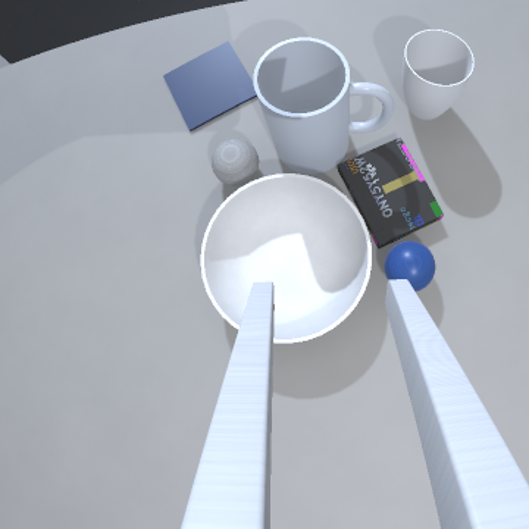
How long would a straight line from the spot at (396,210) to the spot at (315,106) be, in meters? 0.128m
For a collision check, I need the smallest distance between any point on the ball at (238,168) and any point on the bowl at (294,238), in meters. 0.015m
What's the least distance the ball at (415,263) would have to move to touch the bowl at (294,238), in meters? 0.016m
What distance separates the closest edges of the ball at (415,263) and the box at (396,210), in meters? 0.007m
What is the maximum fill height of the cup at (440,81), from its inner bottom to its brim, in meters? 0.078m
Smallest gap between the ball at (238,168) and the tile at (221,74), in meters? 0.045m
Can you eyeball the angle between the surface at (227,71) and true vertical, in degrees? 90 deg
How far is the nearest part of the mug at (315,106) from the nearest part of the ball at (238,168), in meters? 0.017m
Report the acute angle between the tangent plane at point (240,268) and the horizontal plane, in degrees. 34 deg
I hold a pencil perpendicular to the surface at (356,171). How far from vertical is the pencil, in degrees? 0 deg
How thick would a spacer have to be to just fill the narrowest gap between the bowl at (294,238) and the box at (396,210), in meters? 0.016m
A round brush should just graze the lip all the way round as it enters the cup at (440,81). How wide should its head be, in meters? 0.056m
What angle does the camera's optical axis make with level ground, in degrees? 76 deg
